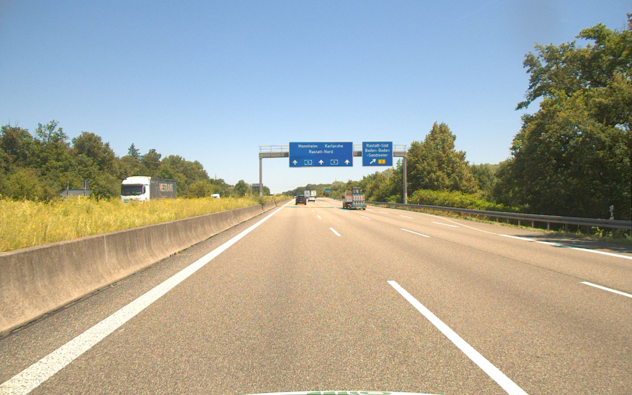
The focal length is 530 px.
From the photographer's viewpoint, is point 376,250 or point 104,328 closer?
point 104,328

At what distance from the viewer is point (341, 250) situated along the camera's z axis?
15797 mm

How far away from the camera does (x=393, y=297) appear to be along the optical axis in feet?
27.0

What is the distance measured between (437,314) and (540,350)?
5.78 ft

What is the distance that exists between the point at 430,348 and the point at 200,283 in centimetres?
504

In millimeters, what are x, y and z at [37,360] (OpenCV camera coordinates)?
(-2582, 1441, 4833)

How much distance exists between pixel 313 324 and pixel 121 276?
4.37 metres

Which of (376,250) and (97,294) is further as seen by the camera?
(376,250)

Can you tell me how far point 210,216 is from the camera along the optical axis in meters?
20.4

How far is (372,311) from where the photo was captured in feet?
23.8

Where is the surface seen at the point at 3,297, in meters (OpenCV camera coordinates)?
(-3.49, 1.08, 5.84)

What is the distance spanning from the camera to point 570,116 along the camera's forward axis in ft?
111

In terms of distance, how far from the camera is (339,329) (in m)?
6.15

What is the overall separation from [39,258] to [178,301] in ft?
6.29

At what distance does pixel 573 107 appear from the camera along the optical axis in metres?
35.9

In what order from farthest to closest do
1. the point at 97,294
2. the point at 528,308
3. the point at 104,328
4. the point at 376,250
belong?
1. the point at 376,250
2. the point at 97,294
3. the point at 528,308
4. the point at 104,328

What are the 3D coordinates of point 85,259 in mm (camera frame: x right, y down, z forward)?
(-3642, 956, 8206)

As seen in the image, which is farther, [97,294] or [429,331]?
[97,294]

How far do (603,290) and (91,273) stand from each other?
8.44 metres

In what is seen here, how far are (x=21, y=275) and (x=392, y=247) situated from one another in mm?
12106

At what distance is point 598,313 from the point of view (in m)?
7.22

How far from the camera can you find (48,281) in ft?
22.6

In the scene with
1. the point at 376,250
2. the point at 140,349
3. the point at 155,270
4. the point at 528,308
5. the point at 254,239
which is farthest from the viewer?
the point at 254,239
